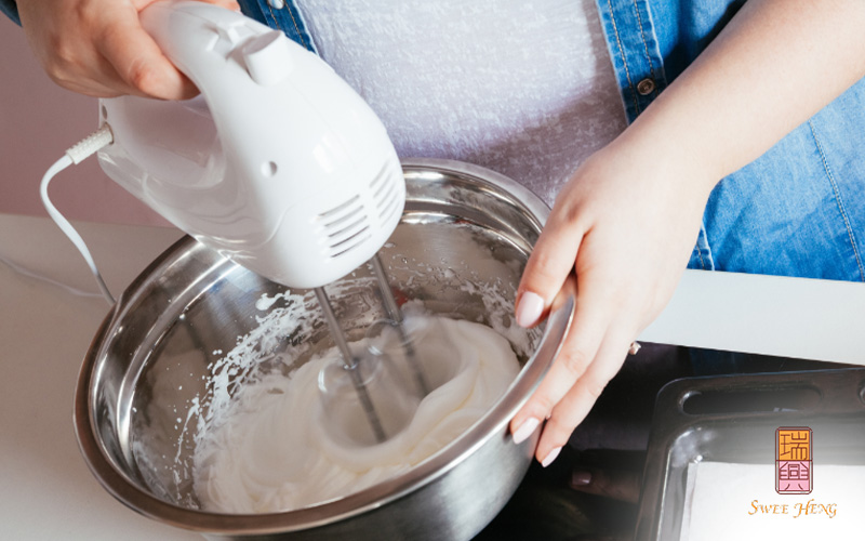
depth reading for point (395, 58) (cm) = 71.4
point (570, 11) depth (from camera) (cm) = 65.8
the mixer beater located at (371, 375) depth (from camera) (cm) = 69.4
